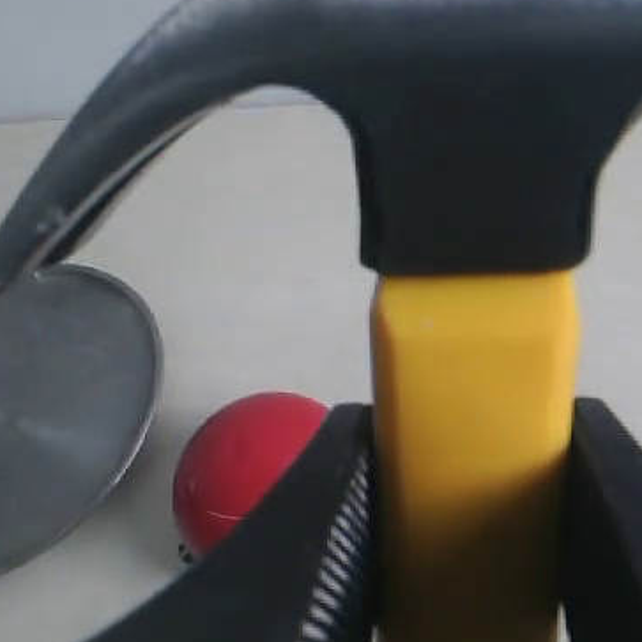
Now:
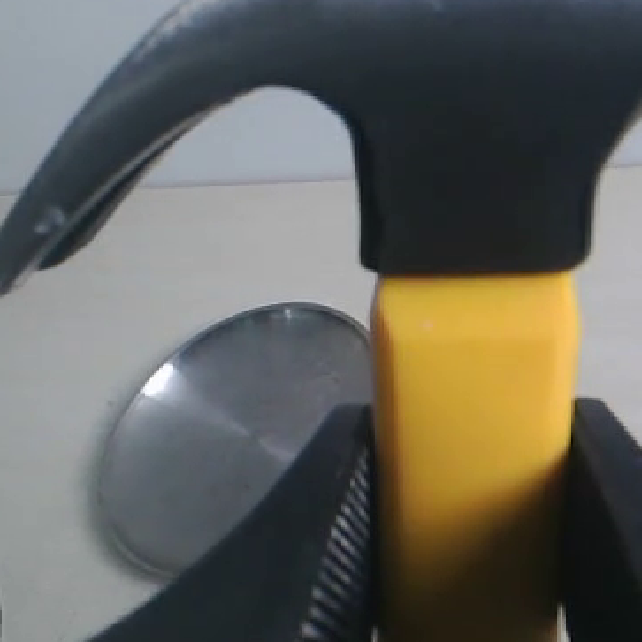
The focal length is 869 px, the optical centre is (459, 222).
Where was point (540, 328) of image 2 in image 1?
moved
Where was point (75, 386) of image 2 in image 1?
out of view
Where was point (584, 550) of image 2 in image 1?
on the gripper
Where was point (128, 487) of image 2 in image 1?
out of view
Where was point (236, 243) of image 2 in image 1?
out of view
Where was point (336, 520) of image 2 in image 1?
on the gripper
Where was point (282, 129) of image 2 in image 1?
[17, 63]
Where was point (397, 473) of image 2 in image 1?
moved
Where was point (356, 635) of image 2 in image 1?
on the gripper
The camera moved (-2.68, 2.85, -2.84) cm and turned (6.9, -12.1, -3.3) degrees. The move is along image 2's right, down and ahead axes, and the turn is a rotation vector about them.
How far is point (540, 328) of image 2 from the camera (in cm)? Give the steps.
Match in image 1: it moved, so can't triangulate
Estimated depth ≈ 9.3 cm
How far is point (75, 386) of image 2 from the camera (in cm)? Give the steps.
Match in image 1: out of view, so can't triangulate
Estimated depth ≈ 69.6 cm
